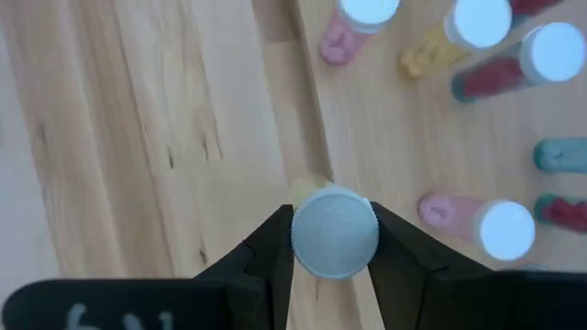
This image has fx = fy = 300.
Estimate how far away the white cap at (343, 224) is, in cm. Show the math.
Real size ≈ 2.7 cm
Endpoints: (303, 265), (368, 200)
Size in pixels = √((368 - 303)² + (265 - 200)²) = 92 px
Distance from the camera = focal length × real size / size in pixels = 300 × 2.7 / 92 = 8.8 cm
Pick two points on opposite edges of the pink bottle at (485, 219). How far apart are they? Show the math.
Real size ≈ 6.4 cm
Endpoints: (430, 192), (532, 243)
Size in pixels = √((532 - 430)² + (243 - 192)²) = 114 px
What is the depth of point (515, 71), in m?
0.142
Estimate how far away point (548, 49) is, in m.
0.131
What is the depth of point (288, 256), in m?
0.089
